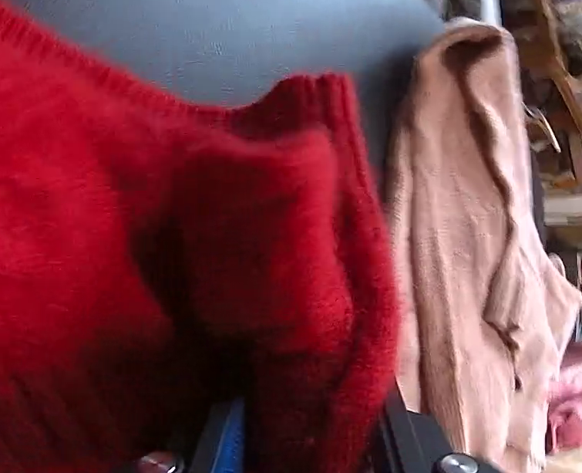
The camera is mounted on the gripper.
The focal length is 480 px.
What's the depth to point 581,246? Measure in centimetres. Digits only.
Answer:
252.2
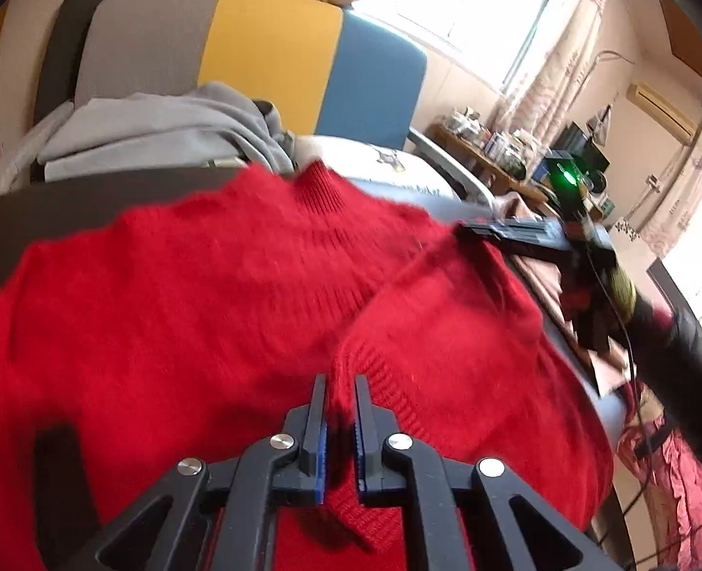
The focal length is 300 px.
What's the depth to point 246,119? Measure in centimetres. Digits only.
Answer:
59.5
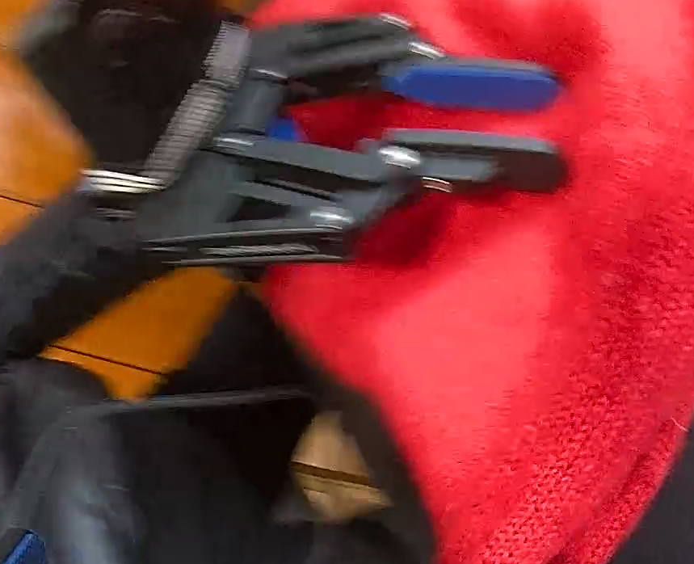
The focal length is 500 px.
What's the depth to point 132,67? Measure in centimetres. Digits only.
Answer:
13.3
